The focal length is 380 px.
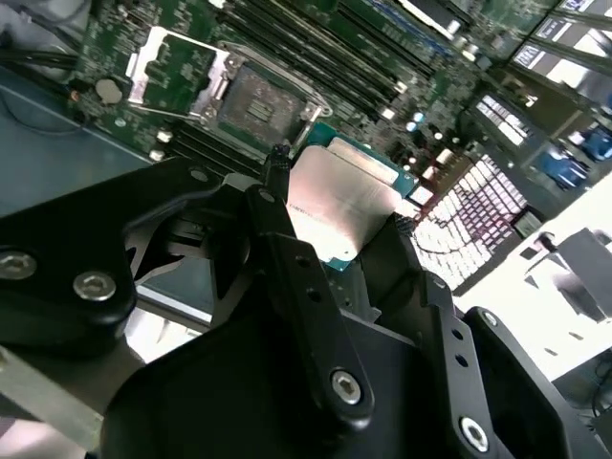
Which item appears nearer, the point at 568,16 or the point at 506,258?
the point at 506,258

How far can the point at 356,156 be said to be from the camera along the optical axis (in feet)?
0.447

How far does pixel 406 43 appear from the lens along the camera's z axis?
28.3 cm

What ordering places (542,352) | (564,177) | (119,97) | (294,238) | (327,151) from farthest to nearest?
(542,352) → (119,97) → (564,177) → (327,151) → (294,238)

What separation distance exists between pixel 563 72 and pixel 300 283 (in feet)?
1.111

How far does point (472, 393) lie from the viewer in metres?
0.076

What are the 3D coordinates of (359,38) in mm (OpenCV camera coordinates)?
(41, -142, 283)

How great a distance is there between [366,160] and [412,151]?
20.9 centimetres

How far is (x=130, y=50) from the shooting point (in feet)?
0.965

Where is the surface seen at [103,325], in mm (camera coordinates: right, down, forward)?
(-32, 16, 60)

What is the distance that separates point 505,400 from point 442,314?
0.082 feet

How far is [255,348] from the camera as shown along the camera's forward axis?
7.1 cm

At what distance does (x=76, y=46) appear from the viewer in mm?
305

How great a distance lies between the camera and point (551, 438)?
0.079m

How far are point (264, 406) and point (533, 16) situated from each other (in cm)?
32.8

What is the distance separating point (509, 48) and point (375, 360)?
29.6 centimetres

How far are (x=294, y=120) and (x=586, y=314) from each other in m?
0.383

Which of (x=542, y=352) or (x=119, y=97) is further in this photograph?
(x=542, y=352)

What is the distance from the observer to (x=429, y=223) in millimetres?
318

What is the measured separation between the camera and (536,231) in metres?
0.198

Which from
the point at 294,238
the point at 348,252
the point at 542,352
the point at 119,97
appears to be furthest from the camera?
the point at 542,352

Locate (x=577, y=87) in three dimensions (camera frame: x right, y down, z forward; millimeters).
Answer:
(230, -118, 316)
